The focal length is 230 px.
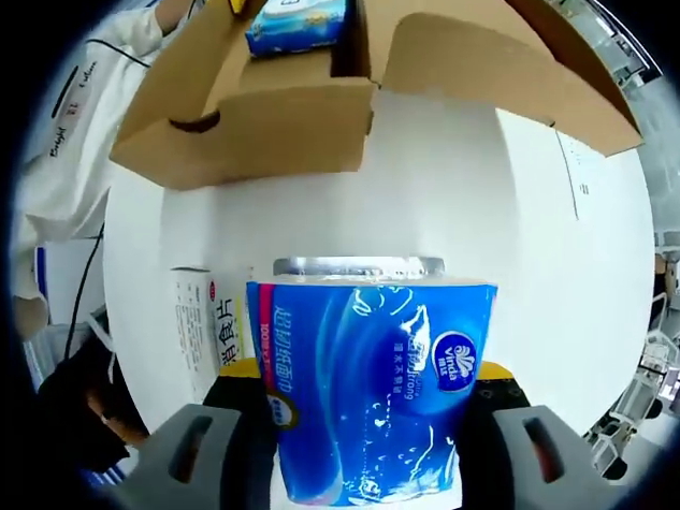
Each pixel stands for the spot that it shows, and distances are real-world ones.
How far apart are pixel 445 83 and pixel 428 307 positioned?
0.221 meters

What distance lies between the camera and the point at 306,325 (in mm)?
66

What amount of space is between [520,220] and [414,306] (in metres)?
0.166

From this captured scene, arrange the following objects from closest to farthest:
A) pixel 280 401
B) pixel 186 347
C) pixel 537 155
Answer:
pixel 280 401
pixel 186 347
pixel 537 155

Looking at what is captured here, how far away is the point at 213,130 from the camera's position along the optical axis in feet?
0.267

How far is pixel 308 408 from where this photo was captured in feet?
0.215

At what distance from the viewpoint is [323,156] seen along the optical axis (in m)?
0.125

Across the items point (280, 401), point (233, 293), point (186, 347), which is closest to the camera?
point (280, 401)

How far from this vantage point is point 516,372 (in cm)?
14.6

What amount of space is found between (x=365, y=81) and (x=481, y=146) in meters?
0.150

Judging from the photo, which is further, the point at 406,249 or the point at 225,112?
the point at 406,249

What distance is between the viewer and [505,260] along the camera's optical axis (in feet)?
0.492

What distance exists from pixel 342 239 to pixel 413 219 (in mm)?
52

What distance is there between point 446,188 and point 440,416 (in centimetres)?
15.1

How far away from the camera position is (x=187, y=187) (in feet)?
0.497

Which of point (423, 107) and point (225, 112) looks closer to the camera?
point (225, 112)

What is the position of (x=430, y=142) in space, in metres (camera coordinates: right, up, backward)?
(0.070, 0.091, -0.155)

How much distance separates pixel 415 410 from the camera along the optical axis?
6.1 cm

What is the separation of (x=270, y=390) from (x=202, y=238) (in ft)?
0.461

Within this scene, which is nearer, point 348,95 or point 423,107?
point 348,95

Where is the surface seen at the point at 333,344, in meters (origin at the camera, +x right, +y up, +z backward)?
(-0.002, -0.027, -0.065)

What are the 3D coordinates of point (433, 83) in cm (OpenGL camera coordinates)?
(8.5, 16.7, -15.7)

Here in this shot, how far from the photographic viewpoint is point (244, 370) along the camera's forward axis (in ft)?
0.271
